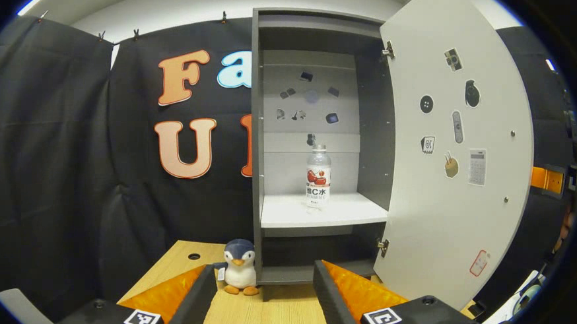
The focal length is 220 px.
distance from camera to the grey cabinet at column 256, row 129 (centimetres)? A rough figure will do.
47
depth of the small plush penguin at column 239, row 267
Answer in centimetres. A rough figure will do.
60
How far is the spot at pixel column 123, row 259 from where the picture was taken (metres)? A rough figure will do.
0.77
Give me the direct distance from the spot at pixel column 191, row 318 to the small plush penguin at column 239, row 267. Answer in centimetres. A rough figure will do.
61
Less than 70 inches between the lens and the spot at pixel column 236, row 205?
yes
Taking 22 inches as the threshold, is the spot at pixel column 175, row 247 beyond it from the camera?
yes
